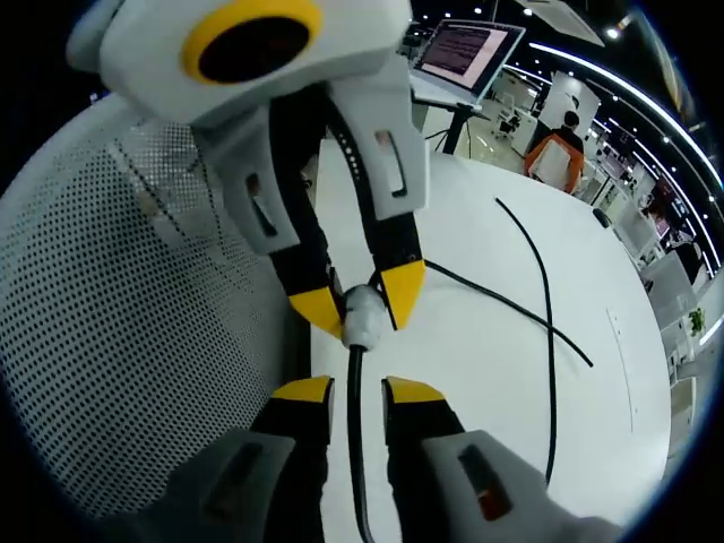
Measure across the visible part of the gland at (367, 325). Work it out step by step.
Actual span: about 3.1 cm
Endpoints: (367, 285), (367, 350)
Apparent span = 350 - 285 = 65 px
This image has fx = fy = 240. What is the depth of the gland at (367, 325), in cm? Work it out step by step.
Depth = focal length * actual span / apparent span = 240 * 3.1 / 65 = 11.4 cm
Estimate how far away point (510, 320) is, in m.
0.25
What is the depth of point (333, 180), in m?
0.36
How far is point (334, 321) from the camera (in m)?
0.11
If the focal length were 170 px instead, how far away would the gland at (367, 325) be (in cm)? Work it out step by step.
Depth = focal length * actual span / apparent span = 170 * 3.1 / 65 = 8.1 cm
